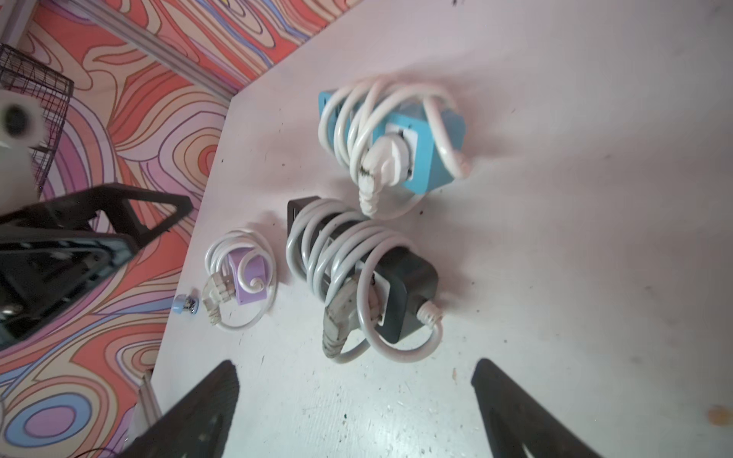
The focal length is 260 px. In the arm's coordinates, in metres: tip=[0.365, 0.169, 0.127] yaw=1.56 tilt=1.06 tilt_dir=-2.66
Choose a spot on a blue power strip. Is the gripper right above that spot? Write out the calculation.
Blue power strip: at (406, 121)
Where the gripper would land: (463, 363)
Offset right in the image ≈ 0.008 m (measured parallel to the ground, though from here the point appears left of the landing spot)
Offset up in the image ≈ 0.143 m
Image right, in the arm's axes = (cos(yaw), sin(yaw)) = (cos(1.56), sin(1.56)) = (0.011, 1.000)
Image up, in the arm's axes = (-sin(yaw), cos(yaw)) = (-1.000, 0.011)
Move = offset right × image right + offset up × image up = 0.008 × (0.011, 1.000) + 0.143 × (-1.000, 0.011) = (-0.143, 0.010) m
New position = tip + move = (0.365, 0.169) + (-0.143, 0.010) = (0.222, 0.179) m
Distance to move = √((-0.143)² + 0.010²) = 0.143 m
Lined up (within 0.02 m)? 0.143 ≥ 0.02, so no
